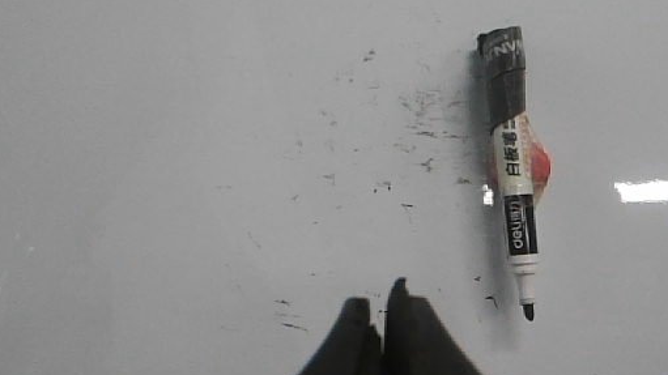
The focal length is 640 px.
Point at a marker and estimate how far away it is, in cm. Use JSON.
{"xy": [500, 46], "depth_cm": 30.3}
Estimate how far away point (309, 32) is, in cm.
33.7
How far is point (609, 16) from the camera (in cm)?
32.6
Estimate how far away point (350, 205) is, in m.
0.328
